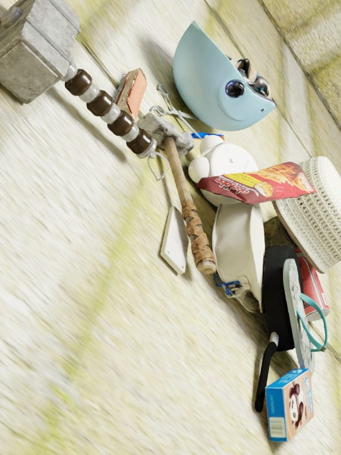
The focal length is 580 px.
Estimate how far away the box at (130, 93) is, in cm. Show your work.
Edge pixels: (139, 67), (126, 112)
Real size ≈ 8.2 cm
Size in pixels = √((139 − 126)² + (112 − 67)²) = 47 px
Distance = focal length × real size ÷ size in pixels = 580 × 8.2 ÷ 47 = 101.2 cm
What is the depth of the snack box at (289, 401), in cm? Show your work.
Edge pixels: (286, 373), (291, 439)
Real size ≈ 11.2 cm
Size in pixels = √((291 − 286)² + (439 − 373)²) = 66 px
Distance = focal length × real size ÷ size in pixels = 580 × 11.2 ÷ 66 = 98.4 cm
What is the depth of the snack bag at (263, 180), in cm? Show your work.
Edge pixels: (198, 188), (302, 168)
Real size ≈ 19.7 cm
Size in pixels = √((302 − 198)² + (188 − 168)²) = 106 px
Distance = focal length × real size ÷ size in pixels = 580 × 19.7 ÷ 106 = 107.8 cm
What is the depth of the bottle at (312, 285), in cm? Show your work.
Edge pixels: (299, 250), (310, 321)
Real size ≈ 17.0 cm
Size in pixels = √((310 − 299)² + (321 − 250)²) = 72 px
Distance = focal length × real size ÷ size in pixels = 580 × 17.0 ÷ 72 = 136.9 cm
